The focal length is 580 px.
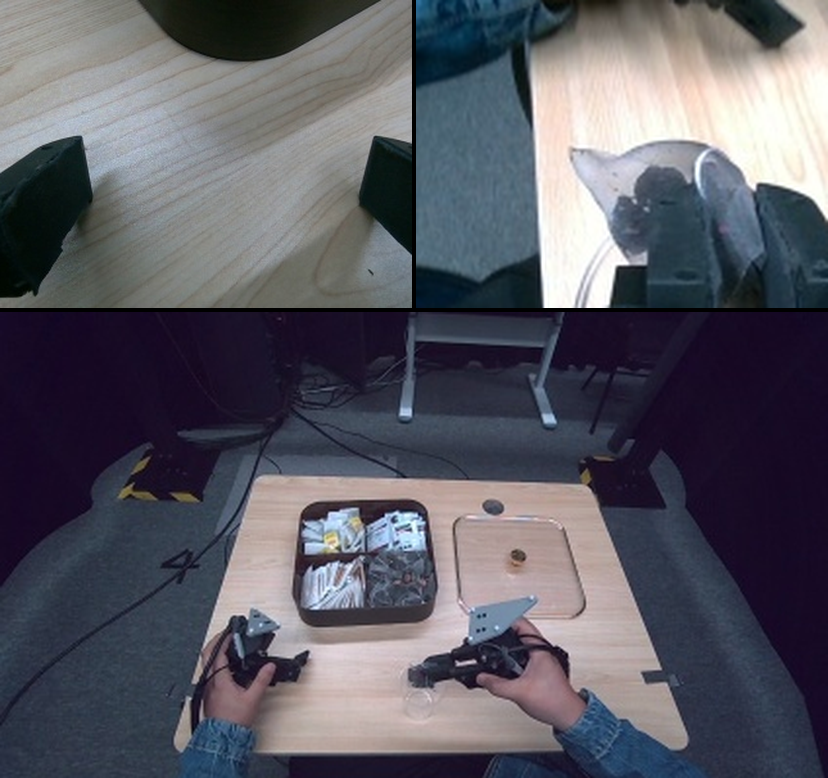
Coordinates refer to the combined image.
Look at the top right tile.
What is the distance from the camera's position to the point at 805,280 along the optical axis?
0.242 ft

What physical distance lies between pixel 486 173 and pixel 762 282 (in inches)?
45.92

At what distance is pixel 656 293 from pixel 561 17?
30.7cm

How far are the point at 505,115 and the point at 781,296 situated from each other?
1283mm

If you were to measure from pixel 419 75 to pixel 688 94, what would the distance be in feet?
0.570

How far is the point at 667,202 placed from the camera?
107mm

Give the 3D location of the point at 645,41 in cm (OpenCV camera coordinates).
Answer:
(1.5, -6.7, 35.2)

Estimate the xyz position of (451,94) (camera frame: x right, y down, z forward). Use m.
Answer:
(-0.396, -0.139, 1.419)

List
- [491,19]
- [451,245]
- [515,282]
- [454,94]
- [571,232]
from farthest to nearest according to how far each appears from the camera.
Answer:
[454,94]
[451,245]
[515,282]
[491,19]
[571,232]

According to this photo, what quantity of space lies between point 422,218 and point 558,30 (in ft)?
2.939

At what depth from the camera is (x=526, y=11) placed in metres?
0.346

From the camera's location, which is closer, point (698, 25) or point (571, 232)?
point (571, 232)

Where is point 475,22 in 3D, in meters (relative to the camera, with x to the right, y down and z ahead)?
(-0.083, -0.075, 0.347)

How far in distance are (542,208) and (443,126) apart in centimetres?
112.3

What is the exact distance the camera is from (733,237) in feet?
0.335

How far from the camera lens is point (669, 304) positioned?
0.075 m

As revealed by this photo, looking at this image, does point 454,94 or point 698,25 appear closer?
point 698,25

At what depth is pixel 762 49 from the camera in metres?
0.325

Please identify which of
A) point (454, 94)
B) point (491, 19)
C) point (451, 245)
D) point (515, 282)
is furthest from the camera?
point (454, 94)

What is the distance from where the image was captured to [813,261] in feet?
0.255

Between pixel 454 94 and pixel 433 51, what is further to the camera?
pixel 454 94

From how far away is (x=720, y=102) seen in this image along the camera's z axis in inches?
12.05

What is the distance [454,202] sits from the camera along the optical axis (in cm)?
118.6
